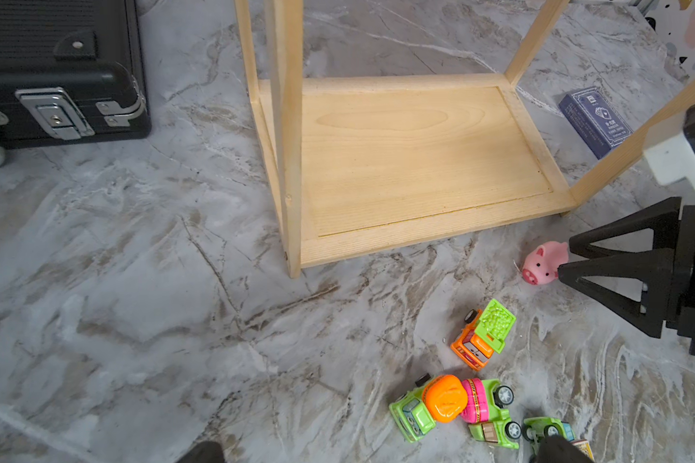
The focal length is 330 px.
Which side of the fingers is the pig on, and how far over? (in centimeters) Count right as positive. 16.1
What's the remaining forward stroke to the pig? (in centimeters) 21.5
